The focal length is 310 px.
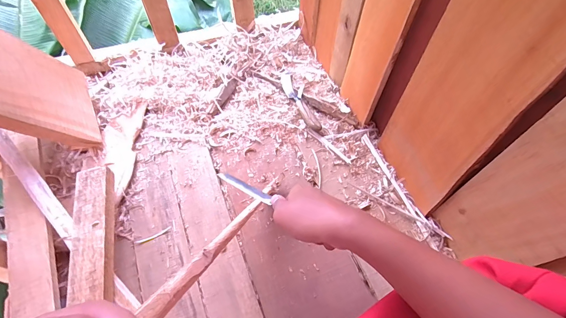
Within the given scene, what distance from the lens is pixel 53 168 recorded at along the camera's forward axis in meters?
0.630

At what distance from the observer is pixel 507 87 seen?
353 mm

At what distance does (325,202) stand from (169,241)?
34.5cm

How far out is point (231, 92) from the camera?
0.749m

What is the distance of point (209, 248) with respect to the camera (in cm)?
27.2

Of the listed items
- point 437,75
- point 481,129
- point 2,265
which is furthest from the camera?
point 2,265

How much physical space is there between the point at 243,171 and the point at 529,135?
469 millimetres

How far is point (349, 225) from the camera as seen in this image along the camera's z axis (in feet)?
1.067

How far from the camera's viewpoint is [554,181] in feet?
1.116

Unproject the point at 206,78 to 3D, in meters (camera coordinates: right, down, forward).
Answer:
(-0.186, -0.194, 0.752)

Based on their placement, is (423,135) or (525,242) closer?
(525,242)

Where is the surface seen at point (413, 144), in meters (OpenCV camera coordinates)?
(0.228, -0.025, 0.540)

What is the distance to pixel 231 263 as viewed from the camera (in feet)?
1.770

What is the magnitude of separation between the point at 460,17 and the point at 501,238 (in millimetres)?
309

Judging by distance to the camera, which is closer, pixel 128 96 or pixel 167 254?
pixel 167 254

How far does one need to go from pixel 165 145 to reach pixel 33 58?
286mm

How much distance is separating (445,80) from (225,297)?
474 mm

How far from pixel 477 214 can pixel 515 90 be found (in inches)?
8.07

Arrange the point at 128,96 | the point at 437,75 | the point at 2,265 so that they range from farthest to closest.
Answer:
the point at 128,96 > the point at 2,265 > the point at 437,75

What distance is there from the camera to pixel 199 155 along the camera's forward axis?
2.162 feet

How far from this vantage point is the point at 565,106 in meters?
0.303

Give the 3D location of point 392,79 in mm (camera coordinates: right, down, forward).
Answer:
(197, -143, 556)

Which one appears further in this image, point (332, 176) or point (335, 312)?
point (332, 176)
